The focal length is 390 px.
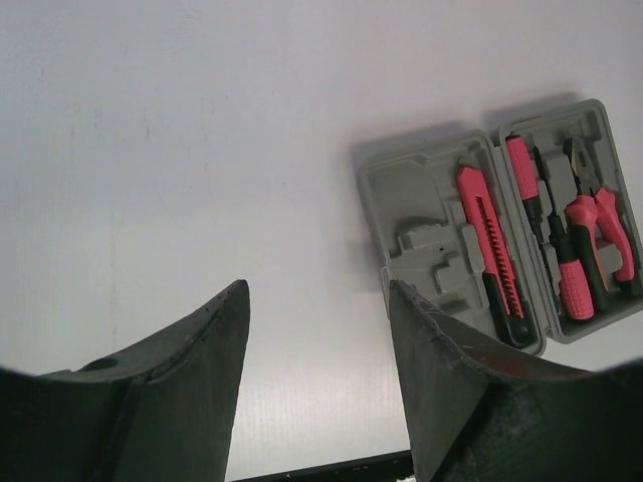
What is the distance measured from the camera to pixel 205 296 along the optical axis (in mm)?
290

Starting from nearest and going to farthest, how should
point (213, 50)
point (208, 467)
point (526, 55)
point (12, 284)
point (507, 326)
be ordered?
point (208, 467) < point (12, 284) < point (213, 50) < point (507, 326) < point (526, 55)

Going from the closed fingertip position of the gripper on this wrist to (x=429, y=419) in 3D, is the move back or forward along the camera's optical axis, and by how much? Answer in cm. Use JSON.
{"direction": "back", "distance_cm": 5.4}

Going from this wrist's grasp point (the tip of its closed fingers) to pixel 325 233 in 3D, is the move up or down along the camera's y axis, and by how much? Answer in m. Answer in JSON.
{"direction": "up", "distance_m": 0.025}

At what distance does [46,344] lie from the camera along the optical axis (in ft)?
0.864

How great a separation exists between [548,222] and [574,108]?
0.350ft

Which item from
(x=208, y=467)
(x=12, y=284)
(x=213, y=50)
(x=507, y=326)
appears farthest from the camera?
(x=507, y=326)

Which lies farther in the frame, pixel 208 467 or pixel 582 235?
pixel 582 235

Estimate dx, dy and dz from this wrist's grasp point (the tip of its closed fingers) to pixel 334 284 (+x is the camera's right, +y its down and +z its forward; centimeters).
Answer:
(1.0, 1.6, 16.5)

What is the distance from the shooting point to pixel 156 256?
28.2 centimetres

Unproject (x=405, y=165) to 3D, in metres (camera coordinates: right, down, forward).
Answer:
(0.068, -0.064, 0.327)

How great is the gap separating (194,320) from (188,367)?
0.90 inches

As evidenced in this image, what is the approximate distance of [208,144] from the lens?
0.294 metres

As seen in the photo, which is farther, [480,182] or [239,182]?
[480,182]

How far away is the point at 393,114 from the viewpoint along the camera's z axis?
1.087 ft

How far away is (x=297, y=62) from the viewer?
31.3 centimetres

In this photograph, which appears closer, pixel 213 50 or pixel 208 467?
pixel 208 467

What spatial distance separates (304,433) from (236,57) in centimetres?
29.8

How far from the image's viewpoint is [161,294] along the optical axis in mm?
282

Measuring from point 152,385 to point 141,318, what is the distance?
0.785 feet

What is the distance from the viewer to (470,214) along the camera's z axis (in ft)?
1.083

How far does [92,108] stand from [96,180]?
5.1 centimetres

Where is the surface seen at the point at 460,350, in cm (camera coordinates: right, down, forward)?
(2.9, 2.3, 8.2)

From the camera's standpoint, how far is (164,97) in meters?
0.287

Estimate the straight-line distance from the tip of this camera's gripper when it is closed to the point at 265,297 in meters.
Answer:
0.159

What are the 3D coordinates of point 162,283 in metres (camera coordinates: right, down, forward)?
(-0.118, 0.030, 0.283)

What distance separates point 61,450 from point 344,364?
0.280 metres
